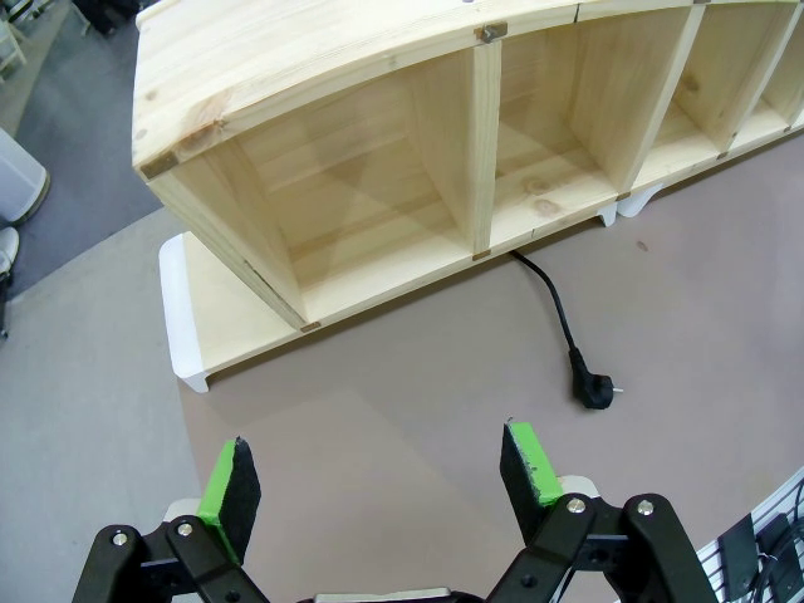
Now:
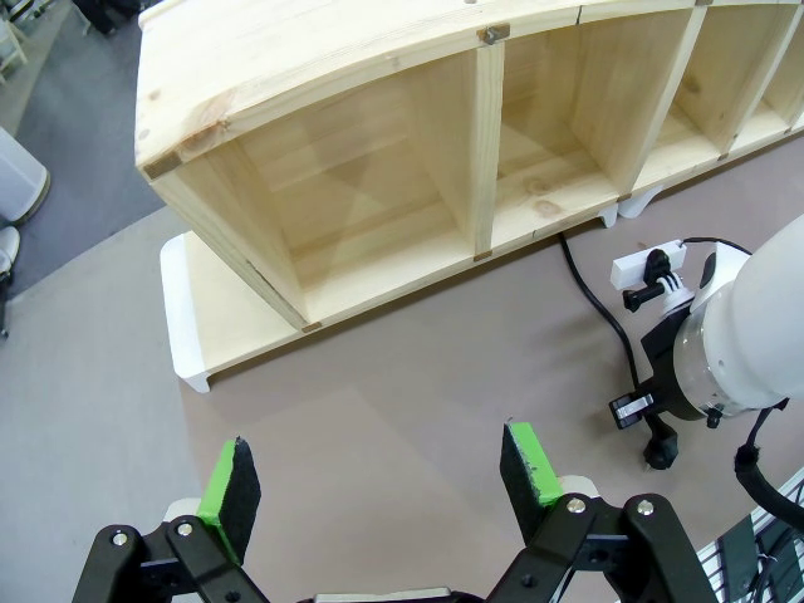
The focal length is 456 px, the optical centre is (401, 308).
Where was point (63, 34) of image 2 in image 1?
[62, 34]
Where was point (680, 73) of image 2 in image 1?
[679, 71]
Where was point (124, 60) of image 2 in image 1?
[124, 60]
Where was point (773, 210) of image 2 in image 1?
[772, 208]
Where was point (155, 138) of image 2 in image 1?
[152, 138]
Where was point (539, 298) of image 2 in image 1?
[538, 297]
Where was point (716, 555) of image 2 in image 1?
[716, 555]
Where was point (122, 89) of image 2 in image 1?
[121, 89]
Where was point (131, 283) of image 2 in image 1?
[130, 283]
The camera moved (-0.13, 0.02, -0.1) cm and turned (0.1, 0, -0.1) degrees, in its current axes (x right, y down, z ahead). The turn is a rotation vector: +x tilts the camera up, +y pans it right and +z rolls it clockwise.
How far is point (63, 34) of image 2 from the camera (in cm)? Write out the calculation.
In image 1: (62, 34)
Lens distortion: too large to triangulate
Depth ≈ 327.3 cm
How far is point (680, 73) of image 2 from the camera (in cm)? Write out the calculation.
In image 1: (679, 71)
Lens distortion: too large to triangulate
Depth ≈ 30.5 cm
